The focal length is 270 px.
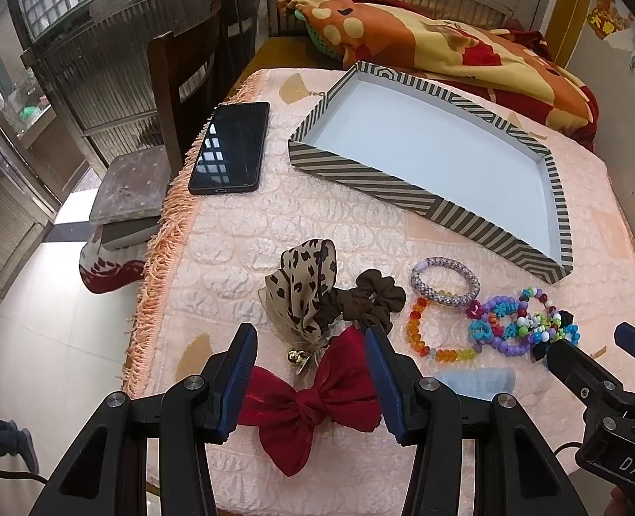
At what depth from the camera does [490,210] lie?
26.0cm

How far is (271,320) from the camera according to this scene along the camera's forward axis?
19.1cm

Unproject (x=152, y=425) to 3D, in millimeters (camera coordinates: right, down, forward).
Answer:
(-49, 50, 60)

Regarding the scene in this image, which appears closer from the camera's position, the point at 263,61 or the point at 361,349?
the point at 361,349

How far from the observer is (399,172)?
0.27 metres

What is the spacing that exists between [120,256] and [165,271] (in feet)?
2.05

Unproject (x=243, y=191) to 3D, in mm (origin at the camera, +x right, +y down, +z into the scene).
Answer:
(-73, -66, 258)

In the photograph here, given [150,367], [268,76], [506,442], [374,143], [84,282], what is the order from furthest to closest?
[84,282] > [268,76] > [374,143] > [150,367] > [506,442]

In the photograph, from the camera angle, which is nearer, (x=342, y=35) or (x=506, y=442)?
(x=506, y=442)

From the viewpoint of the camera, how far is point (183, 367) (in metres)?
0.18

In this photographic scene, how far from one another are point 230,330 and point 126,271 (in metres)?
0.72

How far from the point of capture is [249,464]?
151 millimetres

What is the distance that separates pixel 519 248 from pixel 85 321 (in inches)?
60.49

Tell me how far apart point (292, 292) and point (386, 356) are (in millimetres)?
101

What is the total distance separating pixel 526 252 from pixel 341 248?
0.19 meters

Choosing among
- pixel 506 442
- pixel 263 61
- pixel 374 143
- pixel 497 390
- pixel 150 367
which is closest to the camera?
pixel 506 442

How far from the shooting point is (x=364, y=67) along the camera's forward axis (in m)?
0.33

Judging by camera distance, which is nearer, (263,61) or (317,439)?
(317,439)

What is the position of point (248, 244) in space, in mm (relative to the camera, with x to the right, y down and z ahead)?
(-60, -12, 232)

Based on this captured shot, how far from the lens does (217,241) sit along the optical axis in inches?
9.13

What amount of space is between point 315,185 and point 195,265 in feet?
0.45

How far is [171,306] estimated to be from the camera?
0.668 feet

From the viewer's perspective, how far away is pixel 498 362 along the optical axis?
0.621 feet
